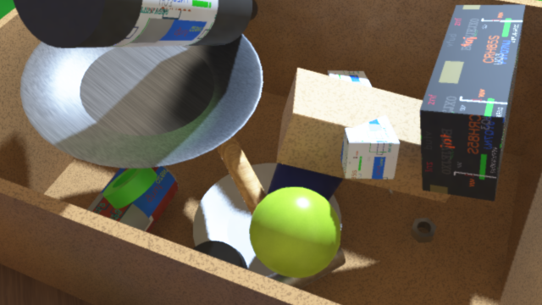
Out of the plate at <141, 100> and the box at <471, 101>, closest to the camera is the box.
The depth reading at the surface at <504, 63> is 392 millimetres.
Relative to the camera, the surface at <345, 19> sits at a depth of 604 millimetres.
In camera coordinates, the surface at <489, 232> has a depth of 573 millimetres.
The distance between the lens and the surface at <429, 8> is 547 millimetres.
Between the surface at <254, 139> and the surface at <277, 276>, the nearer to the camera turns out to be the surface at <277, 276>.
